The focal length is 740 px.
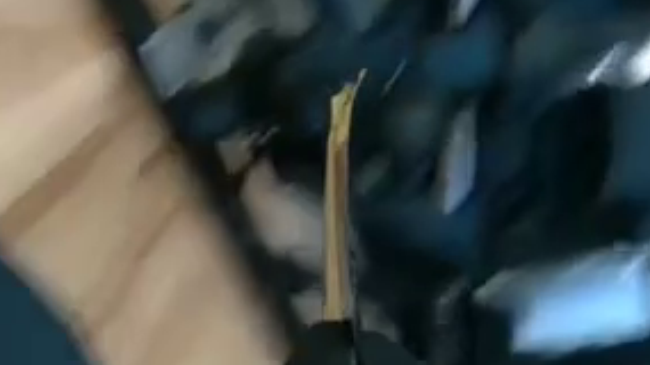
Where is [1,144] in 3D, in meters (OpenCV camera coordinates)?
(-0.192, -0.022, 0.430)

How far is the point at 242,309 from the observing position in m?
0.672

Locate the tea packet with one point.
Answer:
(334, 306)

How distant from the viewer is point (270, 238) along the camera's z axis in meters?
0.710

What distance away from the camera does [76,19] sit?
56.7 centimetres

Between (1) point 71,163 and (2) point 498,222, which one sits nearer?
(2) point 498,222

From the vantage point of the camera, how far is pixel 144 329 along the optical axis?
0.504m

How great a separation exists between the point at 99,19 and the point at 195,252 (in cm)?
20.6

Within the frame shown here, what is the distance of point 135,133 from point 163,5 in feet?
0.531

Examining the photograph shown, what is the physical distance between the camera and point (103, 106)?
22.12 inches

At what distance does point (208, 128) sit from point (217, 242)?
0.104m

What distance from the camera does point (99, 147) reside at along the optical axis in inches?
21.02

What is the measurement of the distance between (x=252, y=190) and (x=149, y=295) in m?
0.207

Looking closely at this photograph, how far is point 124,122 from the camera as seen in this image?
0.581 m

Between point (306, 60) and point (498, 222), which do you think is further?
point (306, 60)

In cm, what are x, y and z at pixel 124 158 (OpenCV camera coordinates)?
(-15.5, -1.8, 56.5)

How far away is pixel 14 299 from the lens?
0.389 metres

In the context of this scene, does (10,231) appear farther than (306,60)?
No
